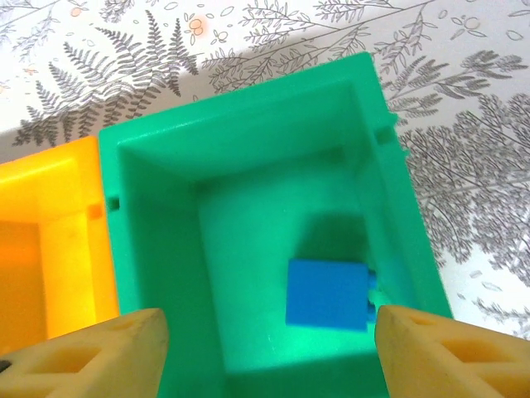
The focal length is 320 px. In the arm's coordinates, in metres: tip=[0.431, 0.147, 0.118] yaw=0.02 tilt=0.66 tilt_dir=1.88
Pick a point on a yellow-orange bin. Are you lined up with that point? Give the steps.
Yellow-orange bin: pixel (50, 199)
Going straight down, the gripper lands at: (298, 296)
Error right in the image: about -0.138 m
Error up in the image: about 0.053 m
Image right, in the arm's axes = (cos(yaw), sin(yaw)) = (cos(0.02), sin(0.02)) = (1.000, 0.020)
Image up, in the arm's axes = (-sin(yaw), cos(yaw)) = (-0.020, 1.000)
Move = error right * image right + error up * image up = -0.138 * (1.000, 0.020) + 0.053 * (-0.020, 1.000) = (-0.139, 0.050) m
Target = tip + move = (0.431, 0.147) + (-0.139, 0.050) = (0.292, 0.197) m
Distance to move = sqrt((-0.139)^2 + 0.050^2) = 0.148 m
Lined up (within 0.02 m)? 0.148 >= 0.02, so no
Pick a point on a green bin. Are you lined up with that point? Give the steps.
Green bin: pixel (248, 124)
Going straight down, the gripper lands at: (298, 296)
Error right in the image: about -0.015 m
Error up in the image: about 0.076 m
Image right, in the arm's axes = (cos(yaw), sin(yaw)) = (cos(0.02), sin(0.02)) = (1.000, 0.020)
Image up, in the arm's axes = (-sin(yaw), cos(yaw)) = (-0.020, 1.000)
Move = error right * image right + error up * image up = -0.015 * (1.000, 0.020) + 0.076 * (-0.020, 1.000) = (-0.017, 0.076) m
Target = tip + move = (0.431, 0.147) + (-0.017, 0.076) = (0.414, 0.223) m
Distance to move = sqrt((-0.017)^2 + 0.076^2) = 0.078 m
Lined up (within 0.02 m)? 0.078 >= 0.02, so no
